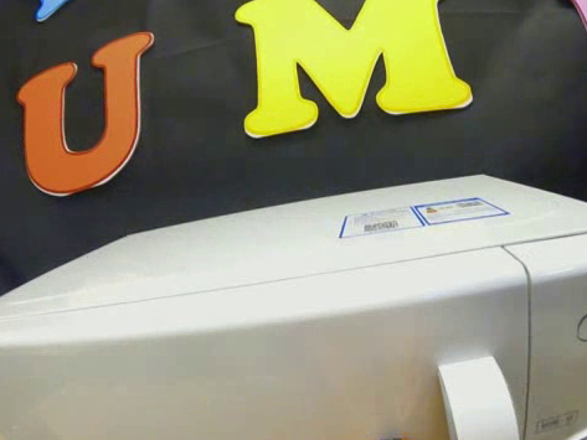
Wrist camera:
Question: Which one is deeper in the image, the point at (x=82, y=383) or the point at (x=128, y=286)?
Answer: The point at (x=128, y=286).

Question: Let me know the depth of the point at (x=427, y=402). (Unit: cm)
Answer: 11.5 centimeters.

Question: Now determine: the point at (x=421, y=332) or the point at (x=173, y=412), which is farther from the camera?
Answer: The point at (x=173, y=412).

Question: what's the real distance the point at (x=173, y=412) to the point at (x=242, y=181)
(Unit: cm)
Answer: 50.8 centimeters.

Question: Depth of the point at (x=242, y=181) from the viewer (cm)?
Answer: 61.6 centimeters.

